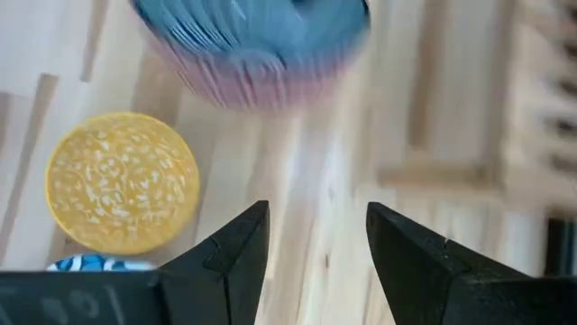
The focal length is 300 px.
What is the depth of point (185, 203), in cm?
26.5
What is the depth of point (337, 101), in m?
0.348
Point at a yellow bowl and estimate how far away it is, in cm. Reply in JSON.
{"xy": [122, 181], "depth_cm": 27.1}
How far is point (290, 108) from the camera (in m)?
0.335
